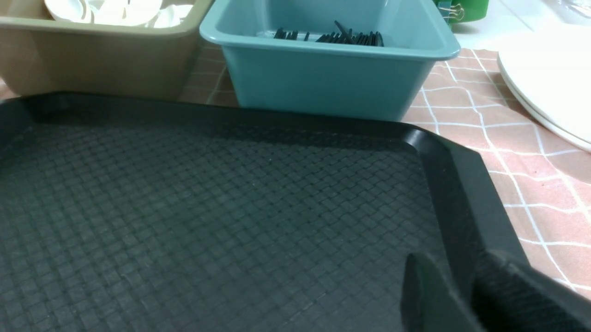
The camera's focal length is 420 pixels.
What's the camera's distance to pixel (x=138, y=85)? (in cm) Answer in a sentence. The camera is 42.0 cm from pixel (x=138, y=85).
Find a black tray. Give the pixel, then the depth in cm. (x=455, y=184), 33.9 cm
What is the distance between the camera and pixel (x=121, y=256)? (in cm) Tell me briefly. 28.7 cm from the camera.
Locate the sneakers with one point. I don't see the sneakers anywhere in the frame.
